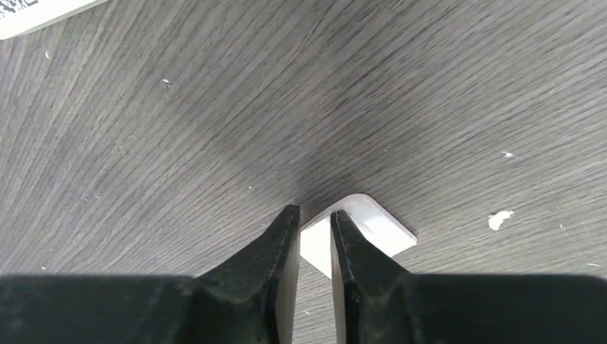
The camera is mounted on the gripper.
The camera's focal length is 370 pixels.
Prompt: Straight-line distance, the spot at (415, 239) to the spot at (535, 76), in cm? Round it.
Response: 7 cm

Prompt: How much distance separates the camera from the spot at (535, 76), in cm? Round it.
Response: 10 cm

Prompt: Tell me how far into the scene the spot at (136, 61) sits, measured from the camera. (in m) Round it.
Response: 0.14 m

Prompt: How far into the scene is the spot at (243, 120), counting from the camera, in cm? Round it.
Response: 14 cm

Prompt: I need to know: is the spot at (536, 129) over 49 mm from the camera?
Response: yep

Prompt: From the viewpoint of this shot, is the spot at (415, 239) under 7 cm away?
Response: nope

